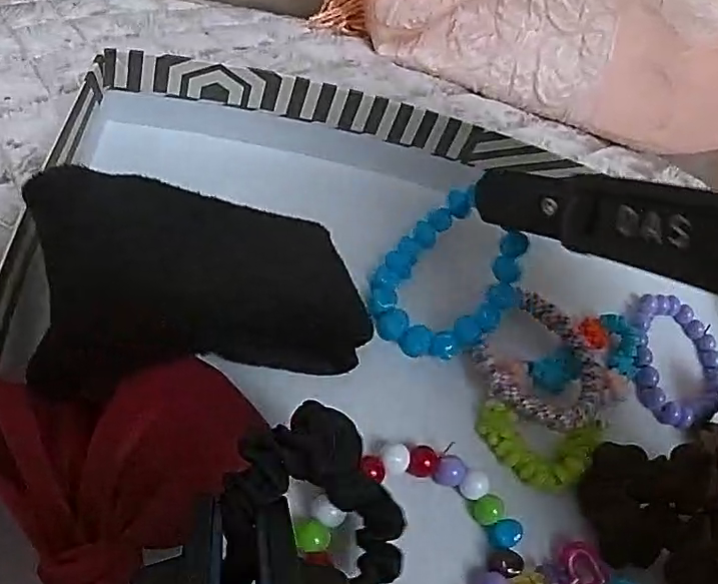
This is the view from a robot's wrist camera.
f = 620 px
Question: Where along the depth axis is point (439, 471), counting from the camera? No need to be exact.
Answer: 18 cm.

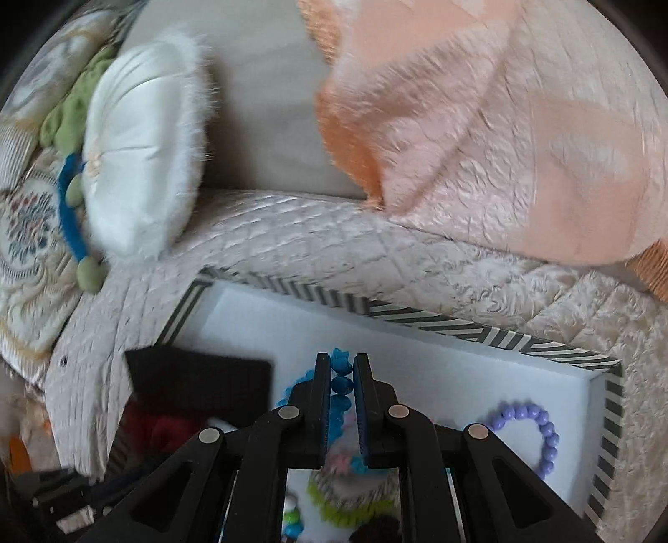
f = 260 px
Question: Where along the depth axis is point (334, 108), counting from the camera? No need to be exact.
Answer: 16 cm.

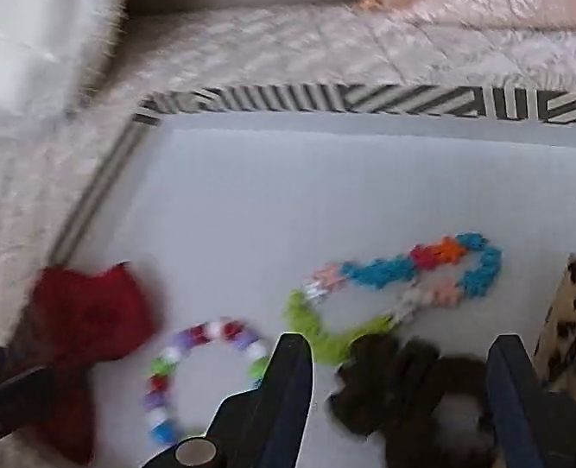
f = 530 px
Question: Where along the depth axis is point (485, 439), counting from the camera? No need to be exact.
Answer: 17 cm.

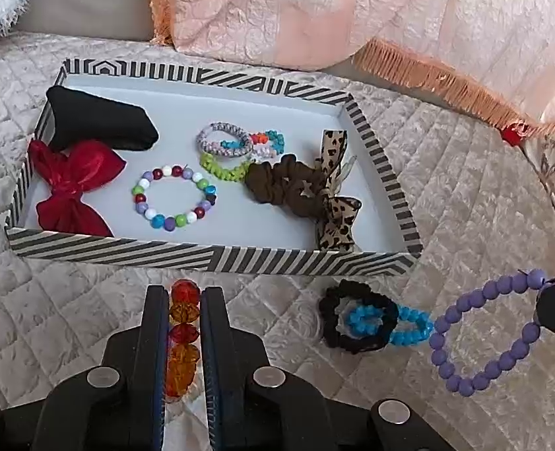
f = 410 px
Question: Where along the depth axis is point (176, 207), counting from the camera? No need to be exact.
Answer: 33 cm.

